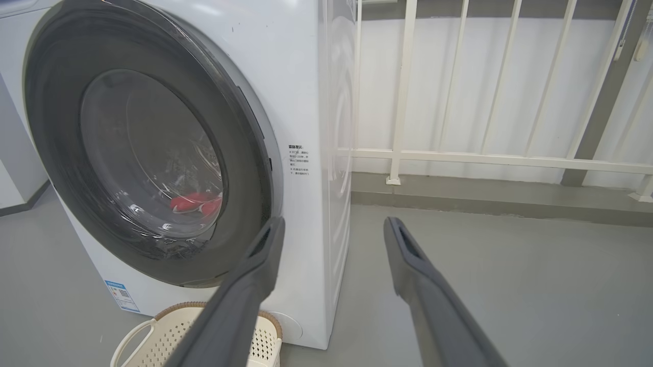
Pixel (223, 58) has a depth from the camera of 317 mm.
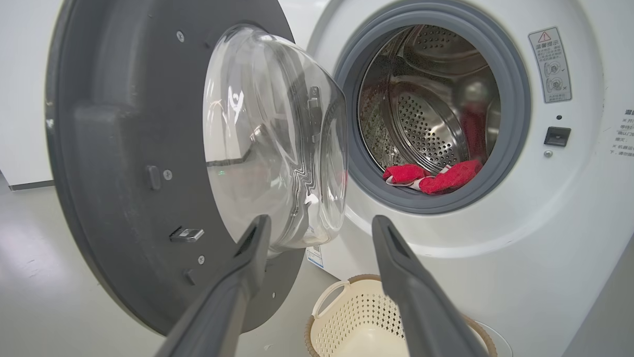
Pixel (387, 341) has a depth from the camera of 552 mm.
